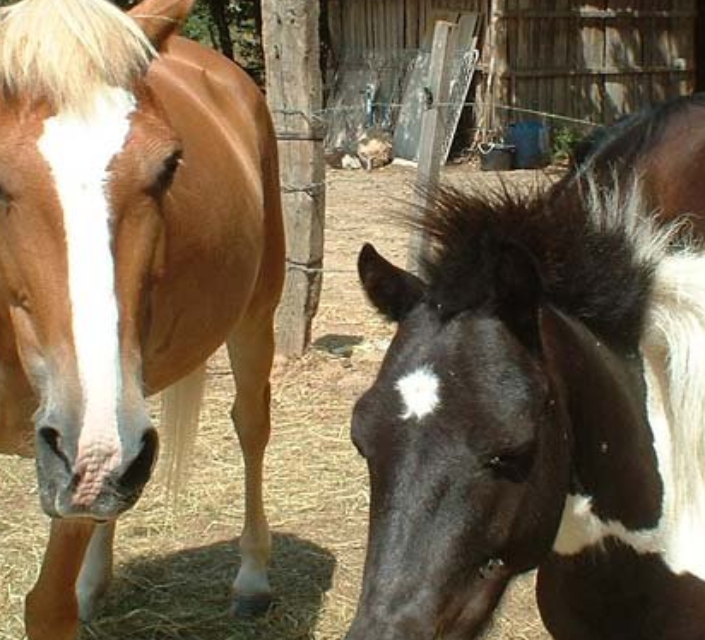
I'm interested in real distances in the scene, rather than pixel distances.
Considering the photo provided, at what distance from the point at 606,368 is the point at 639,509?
0.28 meters

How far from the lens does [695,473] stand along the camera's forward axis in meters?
2.09

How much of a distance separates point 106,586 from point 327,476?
1.29m

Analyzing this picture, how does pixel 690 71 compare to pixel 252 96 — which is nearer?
pixel 252 96

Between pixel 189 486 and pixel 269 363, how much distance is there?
0.79 meters

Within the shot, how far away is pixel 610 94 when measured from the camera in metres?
16.2

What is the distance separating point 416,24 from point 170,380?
13.6 m

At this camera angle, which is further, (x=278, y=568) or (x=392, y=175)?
(x=392, y=175)

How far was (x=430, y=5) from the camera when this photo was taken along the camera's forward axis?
52.2 feet

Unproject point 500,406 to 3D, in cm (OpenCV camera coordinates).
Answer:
(23, 13, 174)

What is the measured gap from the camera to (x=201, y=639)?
3592mm

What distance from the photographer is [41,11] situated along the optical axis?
2250mm

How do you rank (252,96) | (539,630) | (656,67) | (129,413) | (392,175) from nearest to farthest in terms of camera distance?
(129,413), (539,630), (252,96), (392,175), (656,67)

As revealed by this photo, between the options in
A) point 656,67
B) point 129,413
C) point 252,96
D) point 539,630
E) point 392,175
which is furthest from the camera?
point 656,67

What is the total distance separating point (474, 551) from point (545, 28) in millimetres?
14693

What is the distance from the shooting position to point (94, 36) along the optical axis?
2213 millimetres

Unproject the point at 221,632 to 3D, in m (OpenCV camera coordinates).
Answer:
(-0.43, 1.03, 3.64)

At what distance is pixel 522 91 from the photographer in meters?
15.4

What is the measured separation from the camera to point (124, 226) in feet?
6.75

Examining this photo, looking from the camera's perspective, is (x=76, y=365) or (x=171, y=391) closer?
(x=76, y=365)

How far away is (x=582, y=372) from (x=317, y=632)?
203cm

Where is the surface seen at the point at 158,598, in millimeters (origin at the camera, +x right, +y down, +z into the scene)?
(-673, 964, 3806)

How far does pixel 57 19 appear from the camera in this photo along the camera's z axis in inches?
87.7
